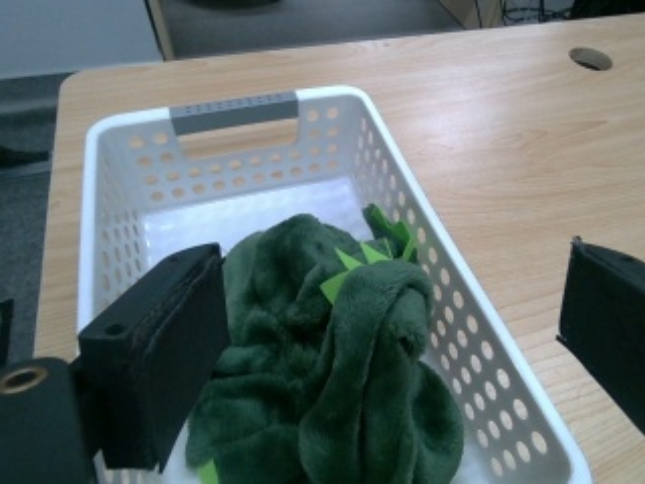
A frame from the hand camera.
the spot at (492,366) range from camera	0.19 meters
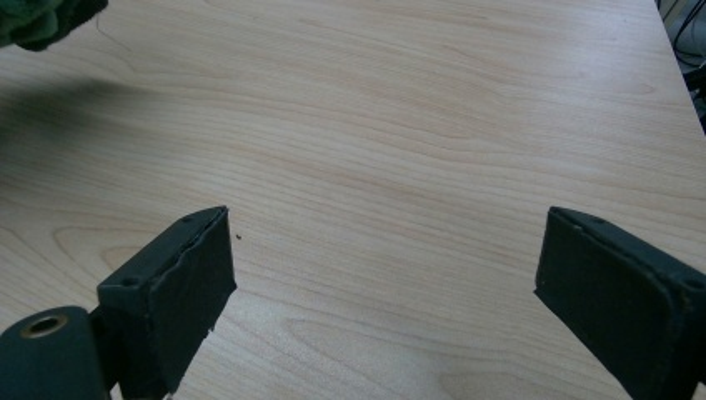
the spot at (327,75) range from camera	0.24 meters
